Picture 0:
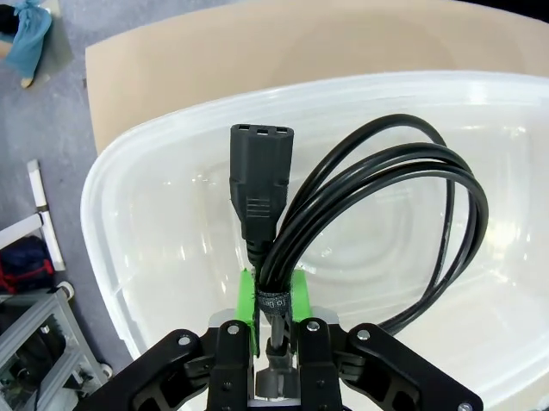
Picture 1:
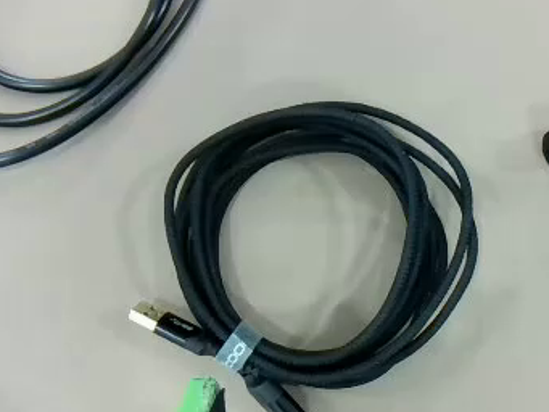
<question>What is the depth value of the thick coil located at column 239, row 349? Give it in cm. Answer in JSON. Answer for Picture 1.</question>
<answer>{"answer_cm": 22.6}</answer>
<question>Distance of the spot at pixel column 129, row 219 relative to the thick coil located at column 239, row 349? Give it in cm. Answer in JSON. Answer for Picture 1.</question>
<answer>{"answer_cm": 7.9}</answer>
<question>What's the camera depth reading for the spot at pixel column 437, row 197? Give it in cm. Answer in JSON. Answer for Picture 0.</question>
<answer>{"answer_cm": 23.0}</answer>
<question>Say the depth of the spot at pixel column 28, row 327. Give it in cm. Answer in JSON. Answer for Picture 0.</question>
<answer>{"answer_cm": 84.5}</answer>
